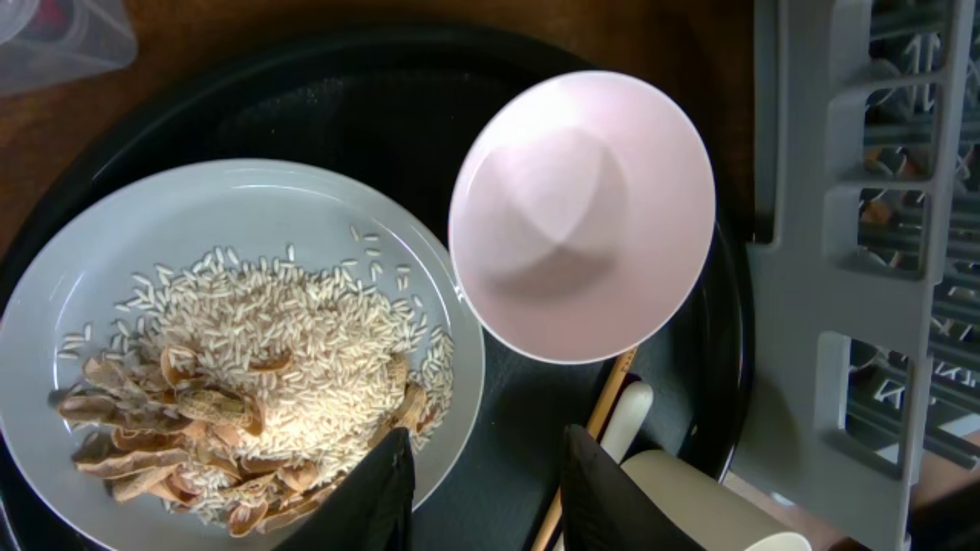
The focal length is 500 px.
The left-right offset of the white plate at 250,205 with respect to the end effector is 9.8 centimetres left.
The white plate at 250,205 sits 20.2 centimetres from the camera.
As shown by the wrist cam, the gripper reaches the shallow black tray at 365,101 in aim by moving up.
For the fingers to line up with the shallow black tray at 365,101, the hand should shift 5.3 centimetres left.
